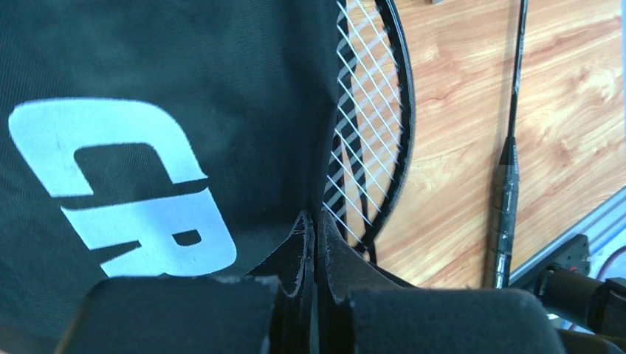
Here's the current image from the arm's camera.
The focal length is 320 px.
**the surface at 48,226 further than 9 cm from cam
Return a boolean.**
True

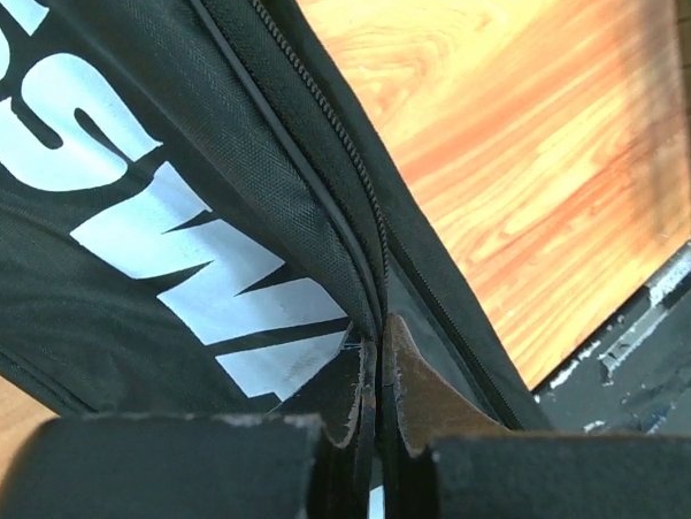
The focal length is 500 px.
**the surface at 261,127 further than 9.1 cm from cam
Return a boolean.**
True

